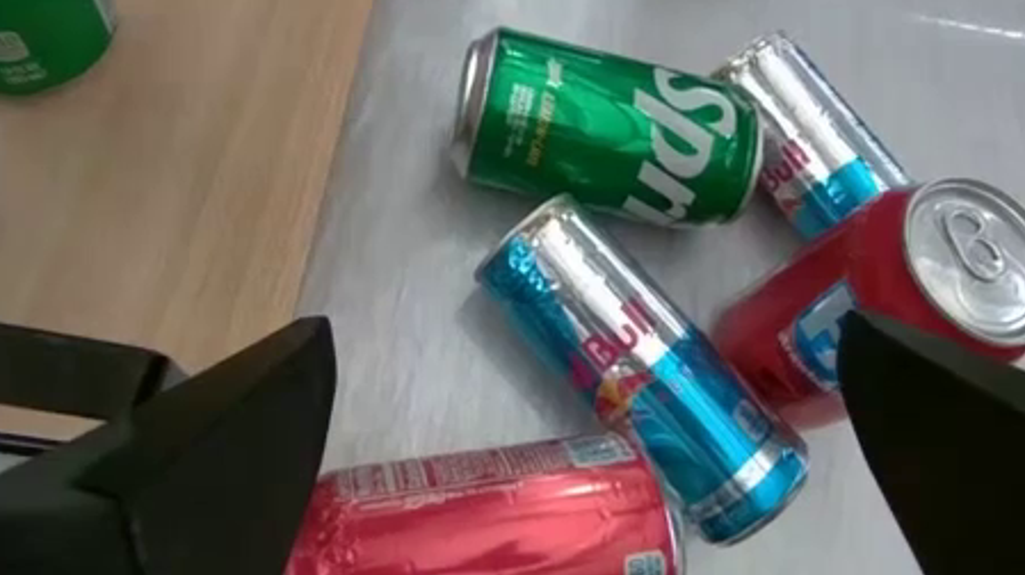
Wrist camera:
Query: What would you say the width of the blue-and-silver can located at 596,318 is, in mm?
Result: 46
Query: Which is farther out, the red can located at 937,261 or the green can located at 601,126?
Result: green can
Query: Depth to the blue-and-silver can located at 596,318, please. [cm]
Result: 26.6
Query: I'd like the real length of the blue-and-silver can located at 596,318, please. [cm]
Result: 13.4
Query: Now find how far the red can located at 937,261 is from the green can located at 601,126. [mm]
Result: 123
